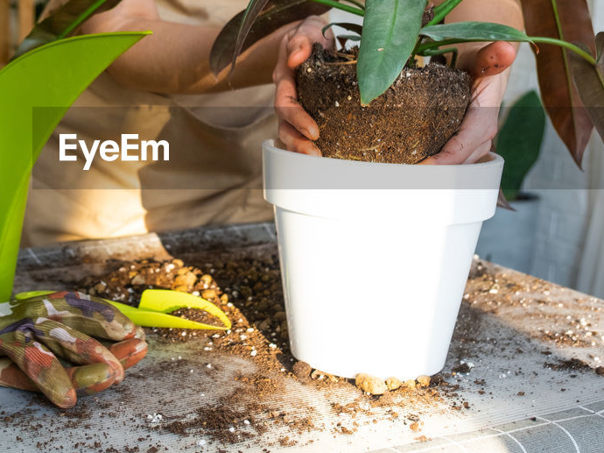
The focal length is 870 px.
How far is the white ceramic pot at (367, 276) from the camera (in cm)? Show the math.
Edges: (264, 197), (497, 197)
Actual size: about 15.4 cm
Size in the image = 497 - 264 = 233 px
Depth = focal length * actual size / size in the image = 870 * 15.4 / 233 = 57.5 cm
